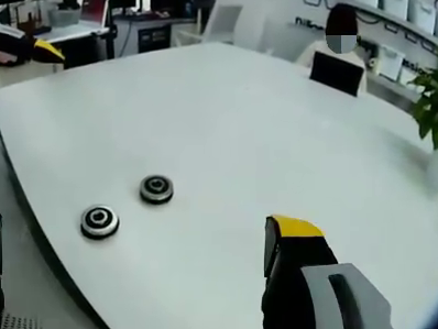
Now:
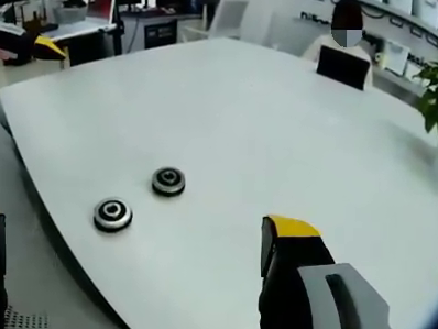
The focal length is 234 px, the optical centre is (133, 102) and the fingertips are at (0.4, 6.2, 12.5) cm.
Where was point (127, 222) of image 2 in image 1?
[113, 229]
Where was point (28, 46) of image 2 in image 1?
[27, 49]
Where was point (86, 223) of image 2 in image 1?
[73, 230]
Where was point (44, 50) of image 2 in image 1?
[44, 53]
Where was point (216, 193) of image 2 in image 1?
[205, 199]
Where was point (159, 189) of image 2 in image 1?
[146, 197]
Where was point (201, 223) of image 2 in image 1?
[190, 231]
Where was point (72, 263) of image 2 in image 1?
[59, 269]
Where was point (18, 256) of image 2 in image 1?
[8, 260]
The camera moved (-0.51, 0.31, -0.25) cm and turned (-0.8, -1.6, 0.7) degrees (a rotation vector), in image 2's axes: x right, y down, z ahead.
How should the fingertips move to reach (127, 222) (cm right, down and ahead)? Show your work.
In image 1: (113, 229)
Lens distortion: too large to triangulate
Depth ~ 22.9 cm
Right of the camera ~ -0.7 cm
Down from the camera ~ 13.0 cm
From the fingertips = (right, down, depth) - fingertips = (-0.7, 13.0, 22.9) - (0.4, 6.2, 12.5) = (-1.1, 6.8, 10.4) cm
Between the fingers? no
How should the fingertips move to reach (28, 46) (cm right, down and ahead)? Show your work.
In image 1: (27, 49)
Lens distortion: too large to triangulate
Depth ~ 27.2 cm
Right of the camera ~ -13.6 cm
Down from the camera ~ -7.1 cm
From the fingertips = (right, down, depth) - fingertips = (-13.6, -7.1, 27.2) - (0.4, 6.2, 12.5) = (-14.0, -13.3, 14.7) cm
Between the fingers? no
